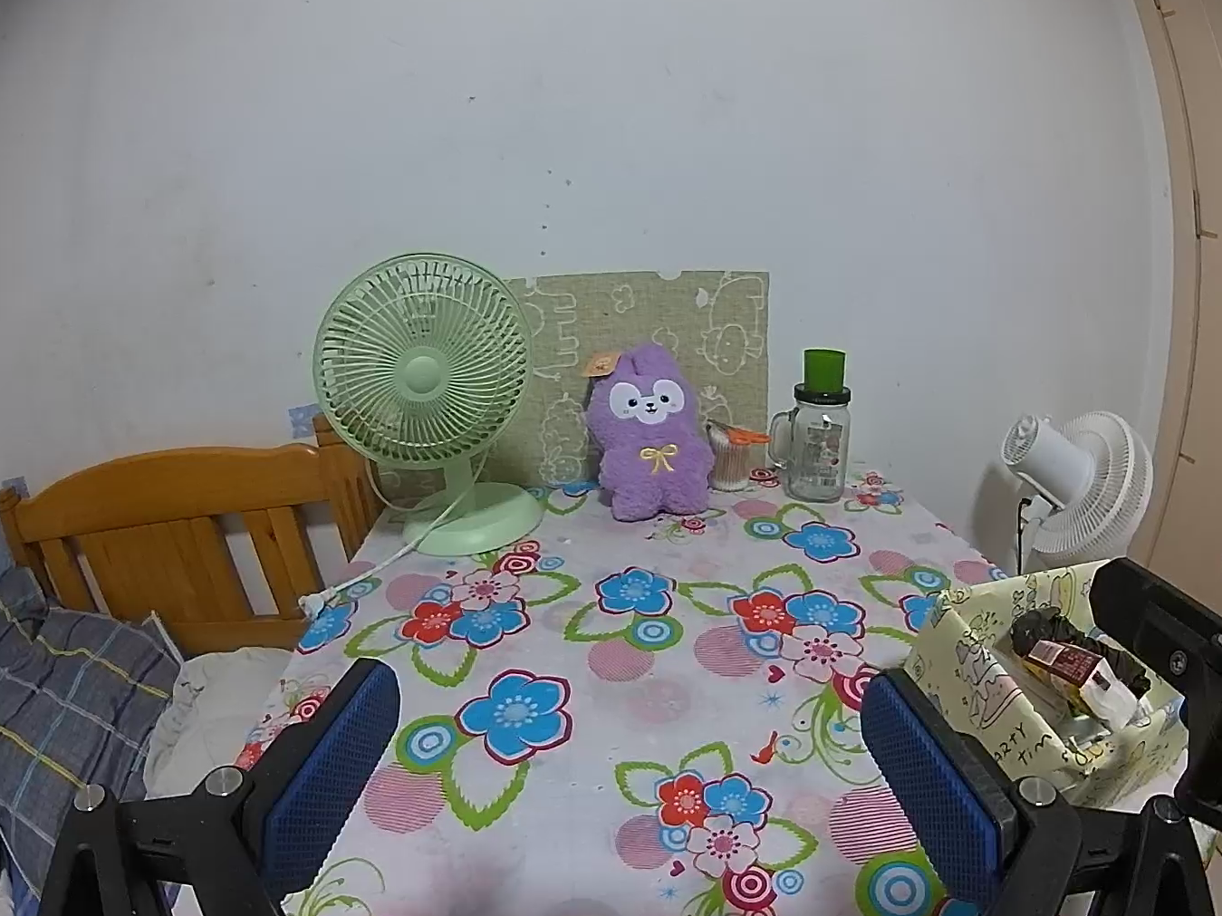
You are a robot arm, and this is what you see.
What's the purple plush toy's width? (Unit: mm) Answer in a sentence.
Answer:
The purple plush toy measures 121 mm across.
Need the farther of the green desk fan seen at 421,347 and the purple plush toy from the camera. Answer in a sentence.
Answer:
When the green desk fan seen at 421,347 and the purple plush toy are compared by camera distance, the farther is the purple plush toy.
In this picture, how far from the camera is the green lid? (Unit: mm) Answer in a sentence.
Answer:
The depth of the green lid is 627 mm.
